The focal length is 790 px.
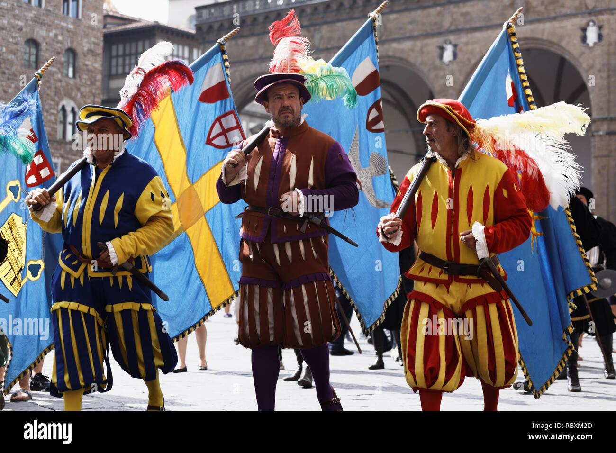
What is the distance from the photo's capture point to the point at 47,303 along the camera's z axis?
646 centimetres

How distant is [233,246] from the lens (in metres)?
7.04

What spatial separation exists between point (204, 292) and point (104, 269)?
2.58m

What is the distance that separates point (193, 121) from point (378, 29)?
2155 centimetres

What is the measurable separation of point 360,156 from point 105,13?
4394 centimetres

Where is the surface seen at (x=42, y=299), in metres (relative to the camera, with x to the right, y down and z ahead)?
(-2.17, 0.60, 6.48)

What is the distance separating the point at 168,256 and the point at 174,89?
84.2 inches

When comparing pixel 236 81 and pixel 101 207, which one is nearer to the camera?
pixel 101 207

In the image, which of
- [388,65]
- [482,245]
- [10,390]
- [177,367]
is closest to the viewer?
[482,245]

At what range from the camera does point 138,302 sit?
4.28 meters

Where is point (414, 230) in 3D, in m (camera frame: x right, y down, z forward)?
(0.54, 0.02, 4.02)

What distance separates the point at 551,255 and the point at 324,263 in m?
2.16

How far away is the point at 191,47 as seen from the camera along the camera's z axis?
1826 inches

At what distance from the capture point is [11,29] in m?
35.2

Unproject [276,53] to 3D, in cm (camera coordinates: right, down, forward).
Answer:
(-18, -99, 453)

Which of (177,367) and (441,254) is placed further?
(177,367)

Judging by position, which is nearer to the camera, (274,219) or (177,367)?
(274,219)

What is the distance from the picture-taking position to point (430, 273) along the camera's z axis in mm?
3852

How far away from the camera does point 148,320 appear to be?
4285 millimetres

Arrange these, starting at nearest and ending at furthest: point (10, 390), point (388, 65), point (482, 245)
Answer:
1. point (482, 245)
2. point (10, 390)
3. point (388, 65)

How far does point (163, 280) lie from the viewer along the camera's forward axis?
6789mm

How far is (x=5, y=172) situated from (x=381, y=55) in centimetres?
2248

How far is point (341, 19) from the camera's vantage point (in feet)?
93.4
